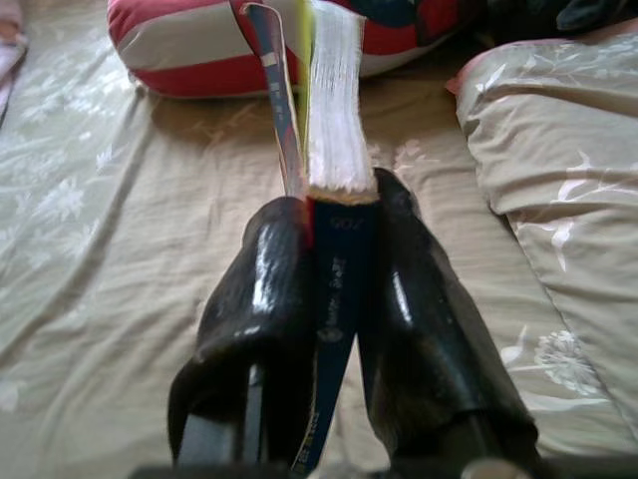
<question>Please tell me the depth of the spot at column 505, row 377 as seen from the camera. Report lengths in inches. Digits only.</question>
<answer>2.8</answer>
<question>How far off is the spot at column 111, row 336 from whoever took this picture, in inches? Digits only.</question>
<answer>18.3</answer>
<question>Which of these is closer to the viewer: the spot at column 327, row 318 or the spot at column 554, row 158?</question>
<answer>spot at column 327, row 318</answer>
